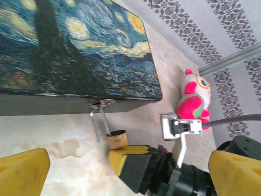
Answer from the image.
The lateral move that lines the hand up with the padlock at 117,140 is 0.018 m left.
To be level with the padlock at 117,140, the gripper must still advance 0.128 m.
